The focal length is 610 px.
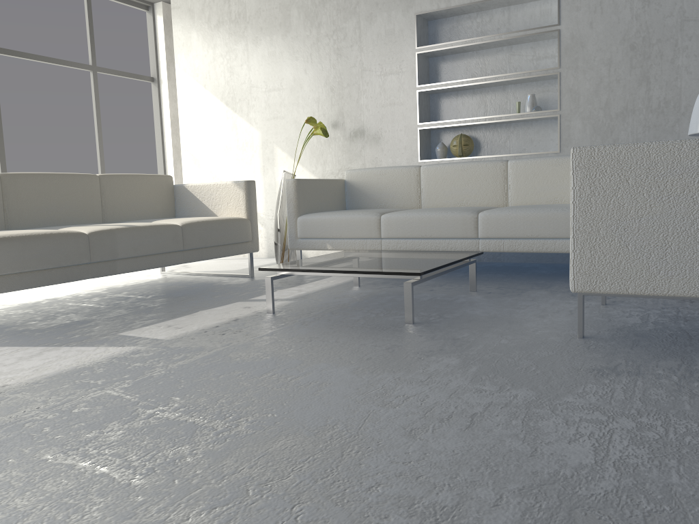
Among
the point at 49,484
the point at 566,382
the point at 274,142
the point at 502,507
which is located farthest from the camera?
the point at 274,142

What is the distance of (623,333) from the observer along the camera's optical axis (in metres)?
1.94

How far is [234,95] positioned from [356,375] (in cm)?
378

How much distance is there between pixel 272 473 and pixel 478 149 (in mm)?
3486

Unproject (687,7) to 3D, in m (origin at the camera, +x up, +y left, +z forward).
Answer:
(1.40, -1.85, 3.31)

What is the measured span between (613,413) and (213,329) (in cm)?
144

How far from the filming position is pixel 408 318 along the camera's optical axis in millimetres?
2216

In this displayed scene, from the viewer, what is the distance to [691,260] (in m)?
1.67

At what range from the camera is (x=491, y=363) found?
1.67 metres

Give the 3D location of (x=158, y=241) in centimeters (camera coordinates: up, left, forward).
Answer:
(10, 95, 301)

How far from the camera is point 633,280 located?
5.75ft

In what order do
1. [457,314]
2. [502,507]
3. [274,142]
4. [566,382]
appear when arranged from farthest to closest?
[274,142] → [457,314] → [566,382] → [502,507]

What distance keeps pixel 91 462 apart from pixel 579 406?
100 centimetres

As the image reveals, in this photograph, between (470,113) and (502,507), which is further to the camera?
(470,113)

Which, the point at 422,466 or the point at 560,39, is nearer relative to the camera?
the point at 422,466

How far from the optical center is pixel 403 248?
3.40m

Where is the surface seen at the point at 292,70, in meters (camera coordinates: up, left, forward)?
(1.45, 0.43, 4.59)

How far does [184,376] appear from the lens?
5.45 ft

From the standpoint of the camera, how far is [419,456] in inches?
43.3

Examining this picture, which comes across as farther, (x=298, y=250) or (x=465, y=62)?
(x=465, y=62)

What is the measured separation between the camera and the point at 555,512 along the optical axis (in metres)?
0.90

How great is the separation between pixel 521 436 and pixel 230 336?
1.22 metres

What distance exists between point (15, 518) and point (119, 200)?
2.83 meters
